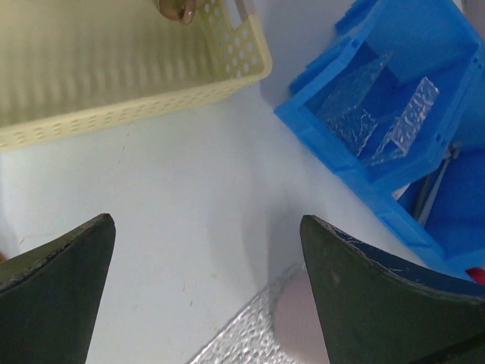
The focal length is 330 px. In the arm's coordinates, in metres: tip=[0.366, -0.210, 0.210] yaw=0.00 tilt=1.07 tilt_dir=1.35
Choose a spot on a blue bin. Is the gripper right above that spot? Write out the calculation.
Blue bin: at (371, 113)
Going straight down, the gripper lands at: (136, 231)
Gap right in the image ≈ 0.329 m
Gap up in the image ≈ 0.168 m
Image right, in the arm's axes = (cos(yaw), sin(yaw)) = (cos(0.00), sin(0.00)) = (1.000, 0.000)
Image up, in the arm's axes = (-sin(yaw), cos(yaw)) = (0.000, 1.000)
Move = gap right · image right + gap up · image up = 0.329 · (1.000, 0.000) + 0.168 · (0.000, 1.000) = (0.329, 0.168) m
New position = tip + move = (0.366, -0.210) + (0.329, 0.168) = (0.695, -0.042) m
Distance to move = √(0.329² + 0.168²) = 0.369 m
Lined up (within 0.02 m)? 0.369 ≥ 0.02, so no
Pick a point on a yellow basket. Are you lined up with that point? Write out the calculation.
Yellow basket: at (17, 72)
Going straight down, the gripper lands at: (136, 231)
Gap right in the image ≈ -0.120 m
Gap up in the image ≈ 0.150 m
Image right, in the arm's axes = (cos(yaw), sin(yaw)) = (cos(0.00), sin(0.00)) = (1.000, 0.000)
Image up, in the arm's axes = (-sin(yaw), cos(yaw)) = (0.000, 1.000)
Move = gap right · image right + gap up · image up = -0.120 · (1.000, 0.000) + 0.150 · (0.000, 1.000) = (-0.120, 0.150) m
New position = tip + move = (0.366, -0.210) + (-0.120, 0.150) = (0.246, -0.060) m
Distance to move = √((-0.120)² + 0.150²) = 0.192 m
Lined up (within 0.02 m)? 0.192 ≥ 0.02, so no
